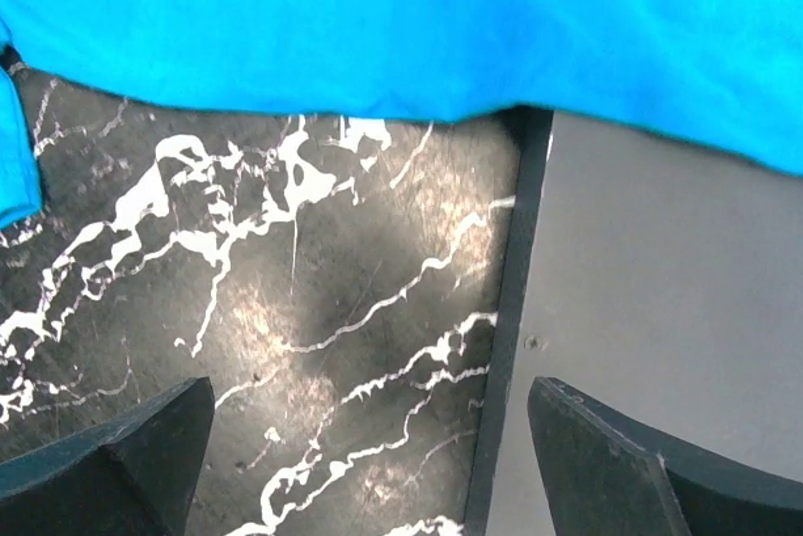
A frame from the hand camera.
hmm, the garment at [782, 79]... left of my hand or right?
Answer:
right
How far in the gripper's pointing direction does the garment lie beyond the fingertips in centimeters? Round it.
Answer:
9 centimetres
